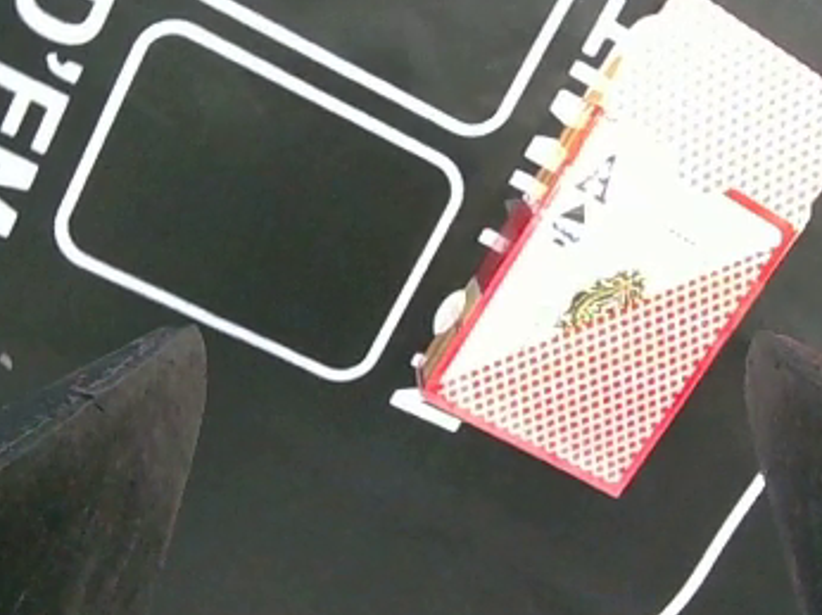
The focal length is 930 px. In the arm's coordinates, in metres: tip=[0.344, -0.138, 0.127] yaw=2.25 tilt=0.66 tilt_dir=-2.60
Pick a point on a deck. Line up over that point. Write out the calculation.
Deck: at (635, 245)
Where the gripper would land: (435, 216)
Gap right in the image ≈ 0.051 m
Gap up in the image ≈ -0.004 m
Image right, in the arm's axes = (cos(yaw), sin(yaw)) = (cos(2.25), sin(2.25)) = (-0.628, 0.778)
Image up, in the arm's axes = (-sin(yaw), cos(yaw)) = (-0.778, -0.628)
Move = gap right * image right + gap up * image up = 0.051 * (-0.628, 0.778) + (-0.004) * (-0.778, -0.628) = (-0.029, 0.042) m
New position = tip + move = (0.344, -0.138) + (-0.029, 0.042) = (0.315, -0.096) m
Distance to move = sqrt((-0.029)^2 + 0.042^2) = 0.051 m
Lined up to begin with (within 0.02 m)? 0.051 >= 0.02, so no
